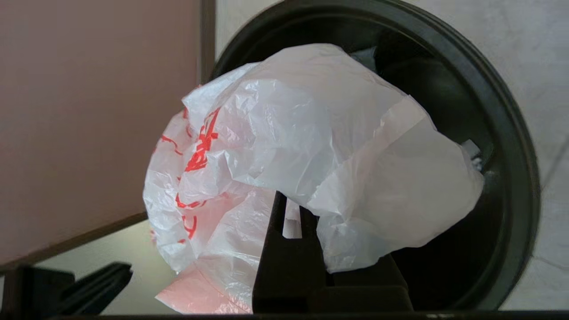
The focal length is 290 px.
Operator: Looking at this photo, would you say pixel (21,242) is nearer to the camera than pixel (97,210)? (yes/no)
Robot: yes
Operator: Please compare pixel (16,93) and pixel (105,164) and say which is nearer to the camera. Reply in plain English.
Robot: Out of pixel (16,93) and pixel (105,164), closest to the camera is pixel (16,93).
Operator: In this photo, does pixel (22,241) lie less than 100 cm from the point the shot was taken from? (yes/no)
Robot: yes
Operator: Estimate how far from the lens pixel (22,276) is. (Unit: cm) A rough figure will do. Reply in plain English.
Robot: The camera is separated from pixel (22,276) by 24 cm.
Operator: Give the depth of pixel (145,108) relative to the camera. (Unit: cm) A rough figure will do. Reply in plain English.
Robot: From the viewpoint of this photo, pixel (145,108) is 59 cm away.
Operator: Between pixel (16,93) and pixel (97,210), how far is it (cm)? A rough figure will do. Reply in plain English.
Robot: Going straight from pixel (97,210) to pixel (16,93) covers 27 cm.
